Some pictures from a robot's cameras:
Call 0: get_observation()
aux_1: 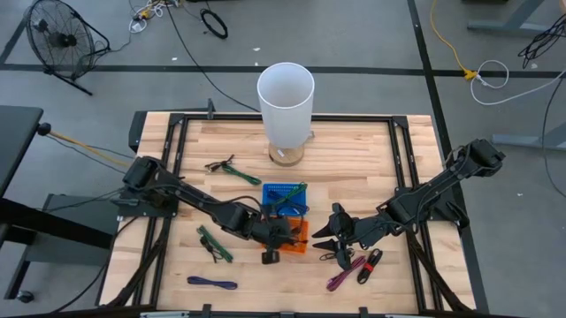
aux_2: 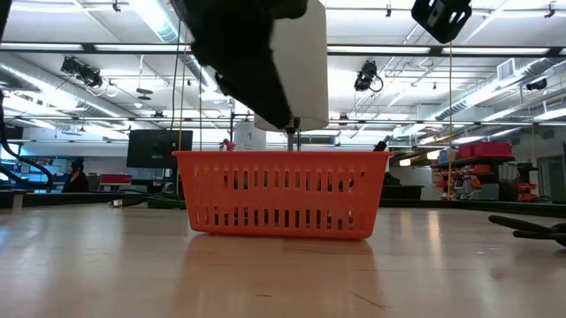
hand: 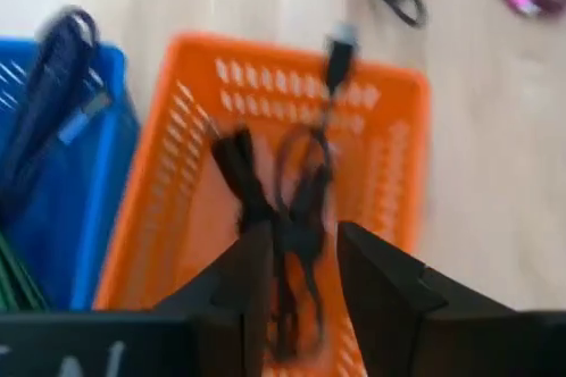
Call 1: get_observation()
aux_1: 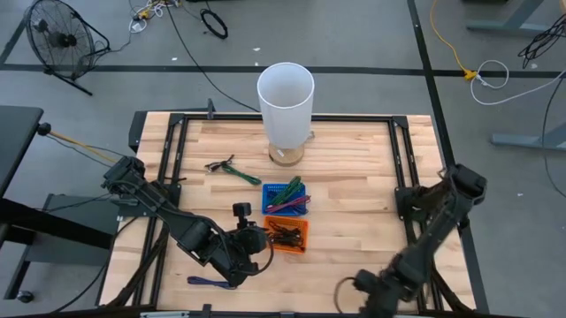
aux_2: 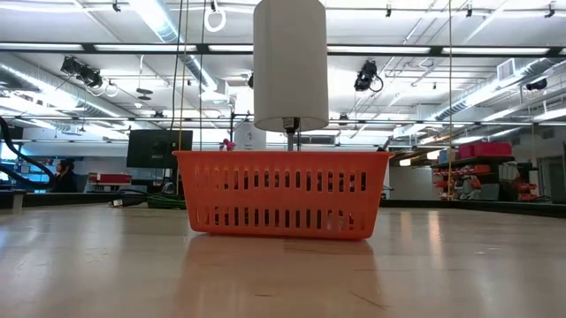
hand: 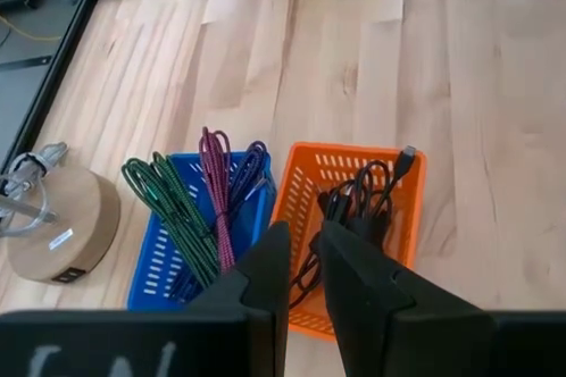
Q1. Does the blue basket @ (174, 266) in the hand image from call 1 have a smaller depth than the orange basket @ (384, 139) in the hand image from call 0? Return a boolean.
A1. false

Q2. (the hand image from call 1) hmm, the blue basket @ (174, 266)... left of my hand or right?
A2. left

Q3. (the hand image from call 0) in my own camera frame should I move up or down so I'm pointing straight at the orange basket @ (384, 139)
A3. up

